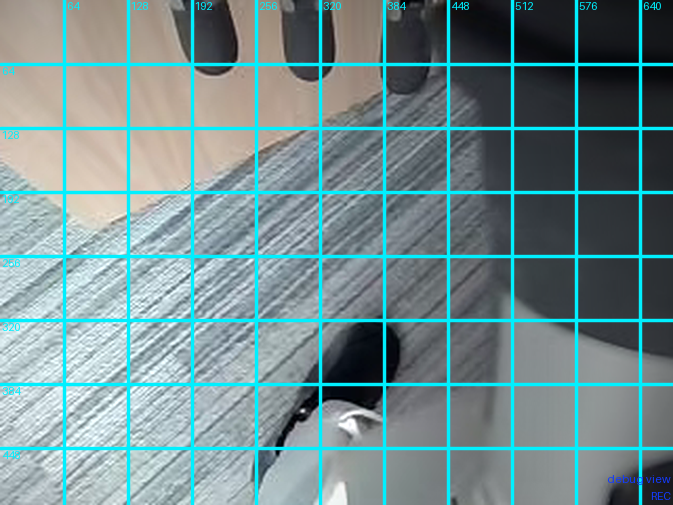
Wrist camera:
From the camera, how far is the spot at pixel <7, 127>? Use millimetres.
~374 mm
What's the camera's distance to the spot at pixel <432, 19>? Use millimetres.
~71 mm
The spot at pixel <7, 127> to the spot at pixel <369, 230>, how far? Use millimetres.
~340 mm
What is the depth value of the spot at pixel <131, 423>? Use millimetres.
~579 mm
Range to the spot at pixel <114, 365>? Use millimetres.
~590 mm
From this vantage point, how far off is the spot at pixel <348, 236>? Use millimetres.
~625 mm
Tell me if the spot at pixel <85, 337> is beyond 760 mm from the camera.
No
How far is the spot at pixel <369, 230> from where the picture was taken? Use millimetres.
~628 mm
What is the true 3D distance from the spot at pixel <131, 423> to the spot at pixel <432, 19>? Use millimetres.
~570 mm
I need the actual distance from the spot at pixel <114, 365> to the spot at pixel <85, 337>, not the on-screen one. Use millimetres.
~37 mm
